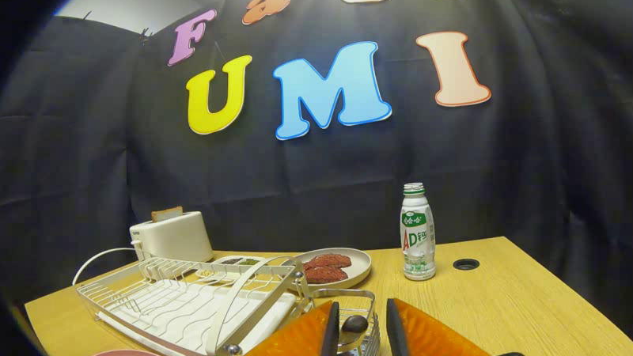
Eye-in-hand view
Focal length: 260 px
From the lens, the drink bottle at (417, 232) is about 401 mm away.
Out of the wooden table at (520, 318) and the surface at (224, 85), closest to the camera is the wooden table at (520, 318).
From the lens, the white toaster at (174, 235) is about 593 mm away.
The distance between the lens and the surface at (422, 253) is 398 mm.
